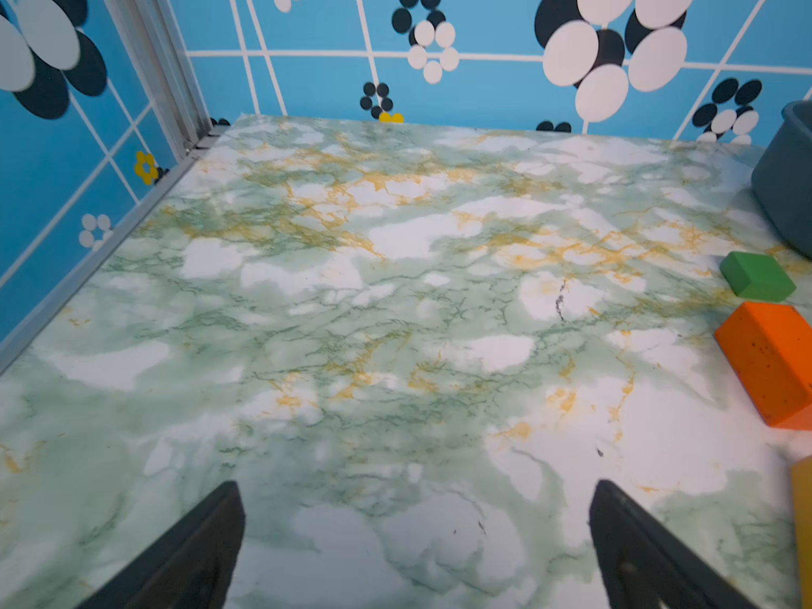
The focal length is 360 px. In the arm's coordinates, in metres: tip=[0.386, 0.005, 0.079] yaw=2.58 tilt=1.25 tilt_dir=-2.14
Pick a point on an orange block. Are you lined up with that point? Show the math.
Orange block: at (786, 363)
Spot straight below the gripper: (402, 561)
Error right in the image ≈ 0.194 m
Error up in the image ≈ 0.075 m
Image right, in the arm's axes = (cos(yaw), sin(yaw)) = (cos(2.58), sin(2.58)) = (-0.846, 0.533)
Image up, in the arm's axes = (-sin(yaw), cos(yaw)) = (-0.533, -0.846)
Move = error right × image right + error up × image up = 0.194 × (-0.846, 0.533) + 0.075 × (-0.533, -0.846) = (-0.204, 0.040) m
Goal = tip + move = (0.386, 0.005) + (-0.204, 0.040) = (0.182, 0.045) m
Length of the move = √((-0.204)² + 0.040²) = 0.208 m
Lined up (within 0.02 m)? 0.208 ≥ 0.02, so no
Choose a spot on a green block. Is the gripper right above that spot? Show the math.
Green block: at (755, 274)
Spot straight below the gripper: (402, 561)
Error right in the image ≈ 0.240 m
Error up in the image ≈ 0.152 m
Image right, in the arm's axes = (cos(yaw), sin(yaw)) = (cos(2.58), sin(2.58)) = (-0.846, 0.533)
Image up, in the arm's axes = (-sin(yaw), cos(yaw)) = (-0.533, -0.846)
Move = error right × image right + error up × image up = 0.240 × (-0.846, 0.533) + 0.152 × (-0.533, -0.846) = (-0.284, -0.001) m
Goal = tip + move = (0.386, 0.005) + (-0.284, -0.001) = (0.102, 0.004) m
Length of the move = √((-0.284)² + (-0.001)²) = 0.284 m
Lined up (within 0.02 m)? 0.284 ≥ 0.02, so no
